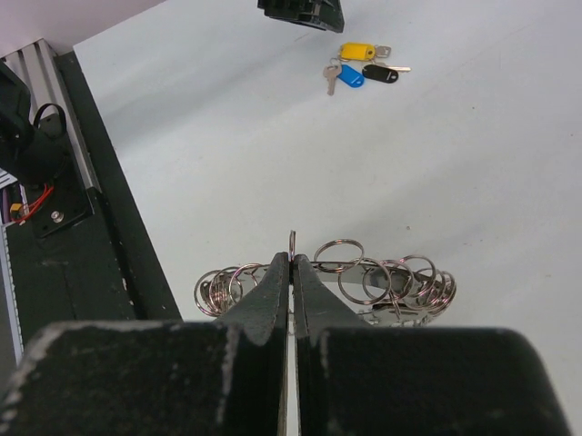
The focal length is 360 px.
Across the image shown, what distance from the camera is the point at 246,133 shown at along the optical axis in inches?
18.15

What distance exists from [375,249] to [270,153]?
0.176 m

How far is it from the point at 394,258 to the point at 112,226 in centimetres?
33.1

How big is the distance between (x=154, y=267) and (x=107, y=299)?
57mm

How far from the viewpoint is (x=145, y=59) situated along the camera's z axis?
56.0cm

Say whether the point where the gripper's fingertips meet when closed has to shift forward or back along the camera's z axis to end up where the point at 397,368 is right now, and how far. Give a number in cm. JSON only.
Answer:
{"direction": "back", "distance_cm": 11.8}

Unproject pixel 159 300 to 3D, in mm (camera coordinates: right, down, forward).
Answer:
(-145, 86, 380)

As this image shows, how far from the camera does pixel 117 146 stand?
486 millimetres

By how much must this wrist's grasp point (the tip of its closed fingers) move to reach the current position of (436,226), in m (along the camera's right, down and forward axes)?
(0.148, -0.010, 0.219)

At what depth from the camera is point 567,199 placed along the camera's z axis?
1.181 ft

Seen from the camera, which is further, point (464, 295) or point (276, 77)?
point (276, 77)

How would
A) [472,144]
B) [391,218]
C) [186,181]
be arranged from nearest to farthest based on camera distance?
1. [391,218]
2. [472,144]
3. [186,181]

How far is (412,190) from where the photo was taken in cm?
39.1

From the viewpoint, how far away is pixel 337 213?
39.2cm

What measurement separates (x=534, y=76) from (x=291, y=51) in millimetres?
320

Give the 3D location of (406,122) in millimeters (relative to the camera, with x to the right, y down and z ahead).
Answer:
(137, -120, 433)

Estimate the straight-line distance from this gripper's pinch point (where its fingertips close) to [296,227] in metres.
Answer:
0.243

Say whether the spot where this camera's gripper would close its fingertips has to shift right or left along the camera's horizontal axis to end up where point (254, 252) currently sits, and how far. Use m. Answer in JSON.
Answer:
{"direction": "left", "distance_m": 0.043}

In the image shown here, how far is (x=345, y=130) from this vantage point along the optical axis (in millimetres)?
441

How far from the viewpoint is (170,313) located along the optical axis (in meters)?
0.371

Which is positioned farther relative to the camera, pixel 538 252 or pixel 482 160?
pixel 482 160

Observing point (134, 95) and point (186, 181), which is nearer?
point (186, 181)

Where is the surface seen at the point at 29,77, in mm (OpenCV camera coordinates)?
(-437, -235, 579)

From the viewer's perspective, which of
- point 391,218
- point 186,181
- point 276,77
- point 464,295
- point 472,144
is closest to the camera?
point 464,295

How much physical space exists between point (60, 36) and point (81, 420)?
799 millimetres

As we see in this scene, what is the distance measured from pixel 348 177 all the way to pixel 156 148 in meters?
0.259

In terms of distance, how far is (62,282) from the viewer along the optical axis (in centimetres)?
39.6
